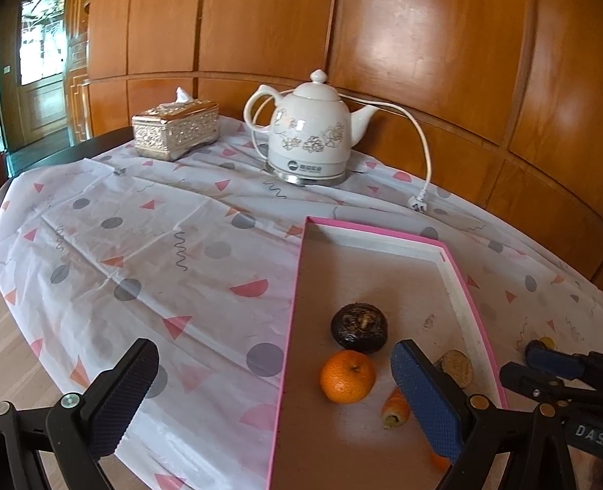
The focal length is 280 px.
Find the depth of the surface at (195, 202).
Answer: 37.0 centimetres.
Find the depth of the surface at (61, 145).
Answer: 212.2 centimetres.
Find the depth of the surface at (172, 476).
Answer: 12.8 centimetres.
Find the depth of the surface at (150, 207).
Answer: 35.6 centimetres.
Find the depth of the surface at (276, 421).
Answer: 13.9 centimetres.
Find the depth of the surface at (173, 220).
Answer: 33.9 centimetres.
